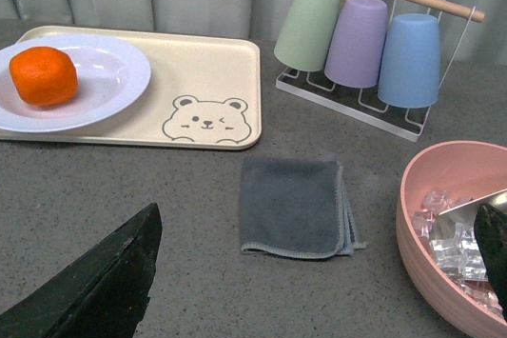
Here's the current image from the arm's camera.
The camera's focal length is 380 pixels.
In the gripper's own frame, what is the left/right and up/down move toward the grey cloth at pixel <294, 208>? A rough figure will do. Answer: 1 centimeter right and 21 centimeters down.
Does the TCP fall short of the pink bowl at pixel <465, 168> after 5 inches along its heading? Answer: Yes.
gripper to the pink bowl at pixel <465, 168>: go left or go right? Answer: Right.
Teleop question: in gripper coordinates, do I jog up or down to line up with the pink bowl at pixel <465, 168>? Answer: Move the gripper down.
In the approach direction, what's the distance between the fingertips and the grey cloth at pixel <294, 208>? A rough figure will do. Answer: 24 centimeters.
